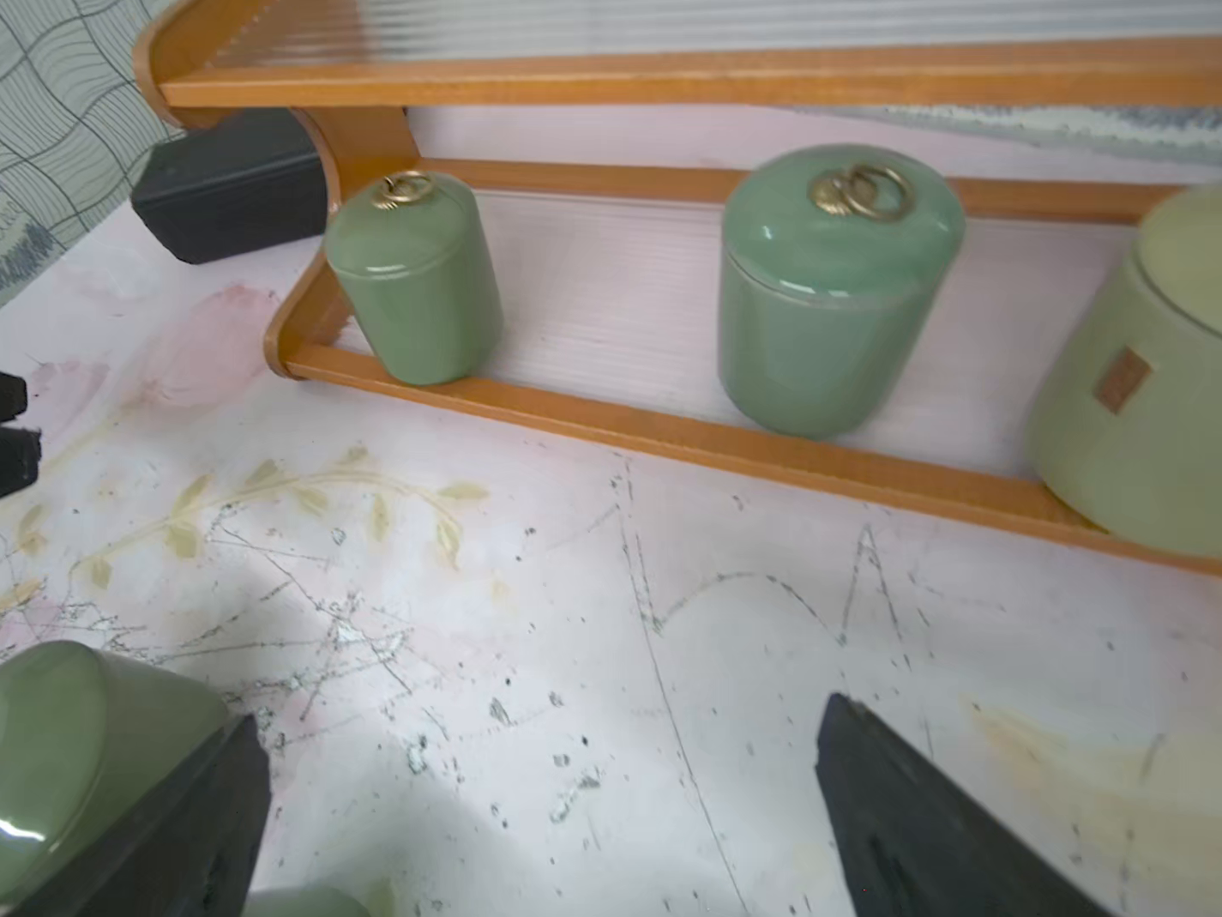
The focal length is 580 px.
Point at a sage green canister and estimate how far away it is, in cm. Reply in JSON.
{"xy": [1200, 412], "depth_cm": 16.4}
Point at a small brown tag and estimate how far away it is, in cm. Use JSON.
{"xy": [1126, 372], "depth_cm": 17.5}
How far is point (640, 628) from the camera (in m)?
0.25
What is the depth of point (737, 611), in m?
0.24
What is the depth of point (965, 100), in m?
0.15
